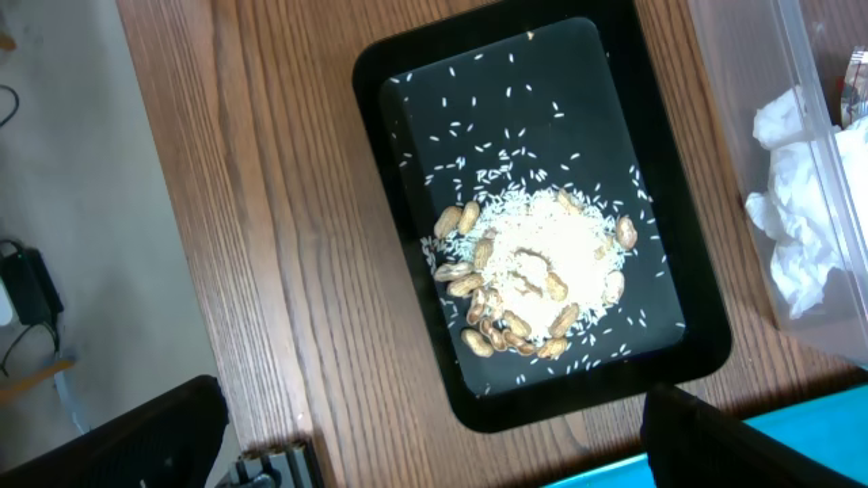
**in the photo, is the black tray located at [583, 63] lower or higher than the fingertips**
higher

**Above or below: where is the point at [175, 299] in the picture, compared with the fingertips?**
above

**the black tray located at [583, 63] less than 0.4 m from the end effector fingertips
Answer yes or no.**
yes

